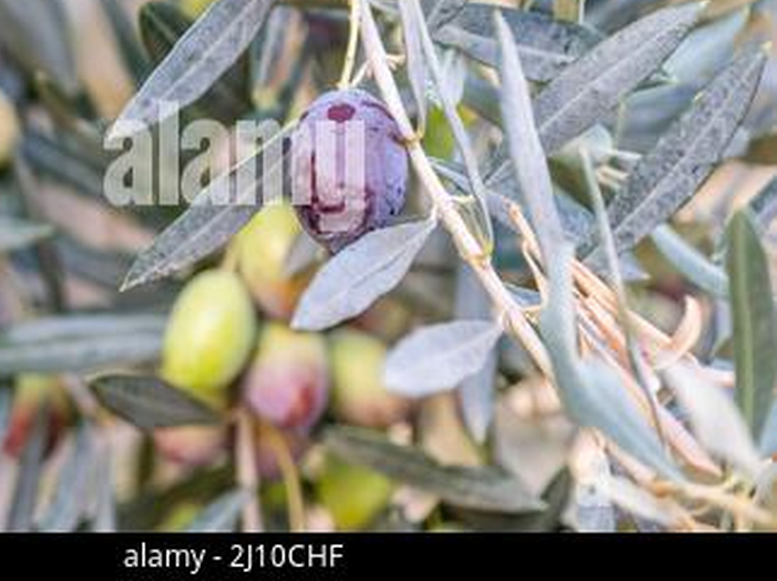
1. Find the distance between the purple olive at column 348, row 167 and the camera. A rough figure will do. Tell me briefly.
Estimated at 33 cm.
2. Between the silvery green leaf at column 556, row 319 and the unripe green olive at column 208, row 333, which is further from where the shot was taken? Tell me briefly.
The unripe green olive sits farther back.
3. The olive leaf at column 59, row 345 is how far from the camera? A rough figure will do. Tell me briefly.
I'd estimate 45 cm.
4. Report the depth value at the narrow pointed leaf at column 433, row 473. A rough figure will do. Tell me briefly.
Depth: 42 cm.
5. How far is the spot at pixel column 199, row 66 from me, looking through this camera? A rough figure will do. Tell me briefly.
It's about 35 cm away.
